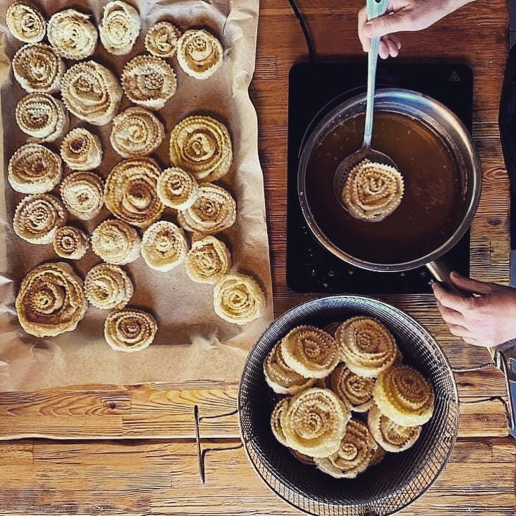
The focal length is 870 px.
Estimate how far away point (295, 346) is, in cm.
123.4
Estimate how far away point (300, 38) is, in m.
1.360
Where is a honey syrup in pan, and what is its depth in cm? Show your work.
Position in the image: (418, 201)
Opposite edges: (309, 163), (462, 213)
Size in the image = √((462 − 309)² + (213 − 163)²) = 161 px
Physical size ≈ 23.9 cm
Distance from the camera = focal length × physical size ÷ size in the image = 870 × 23.9 ÷ 161 = 129.1 cm
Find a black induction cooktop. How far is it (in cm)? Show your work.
Position in the image: (305, 116)
Opposite edges: (335, 292), (378, 64)
Size in the image = √((378 − 335)² + (292 − 64)²) = 232 px
Physical size ≈ 35.4 cm
Distance from the camera = focal length × physical size ÷ size in the image = 870 × 35.4 ÷ 232 = 132.8 cm
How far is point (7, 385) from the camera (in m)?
1.367
